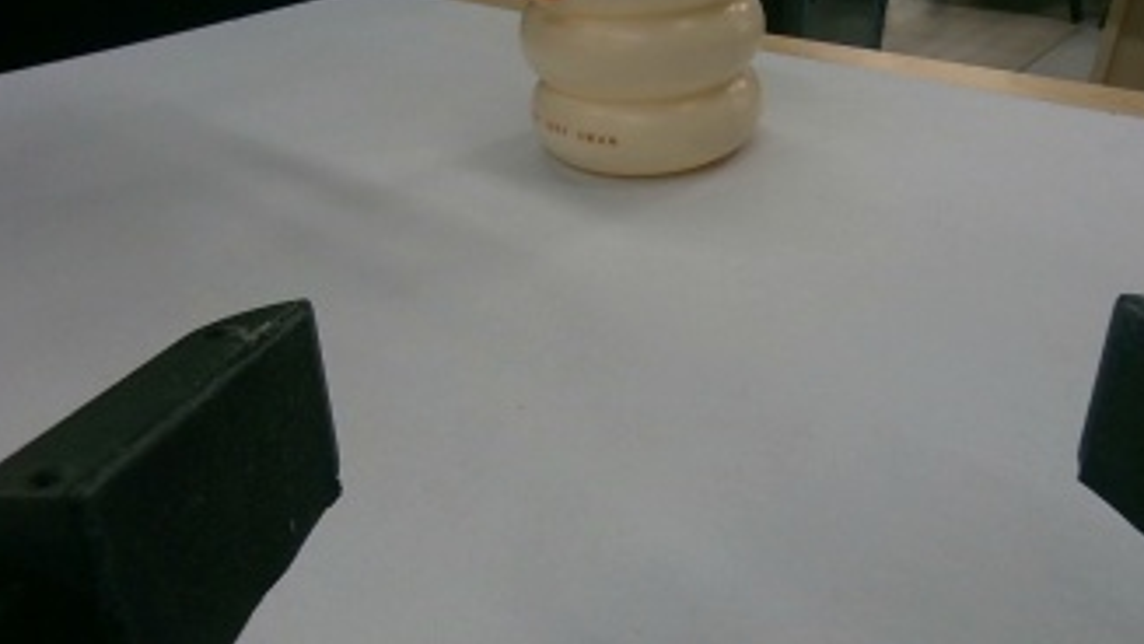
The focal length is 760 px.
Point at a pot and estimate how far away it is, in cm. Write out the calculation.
Position in the image: (638, 40)
Edge pixels: (523, 49), (757, 49)
Apparent size = 757 - 523 = 234 px
Real size ≈ 9.4 cm
Depth = focal length × real size / apparent size = 760 × 9.4 / 234 = 30.5 cm
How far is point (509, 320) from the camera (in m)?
0.243
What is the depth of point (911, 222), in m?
0.280
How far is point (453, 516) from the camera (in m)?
0.179
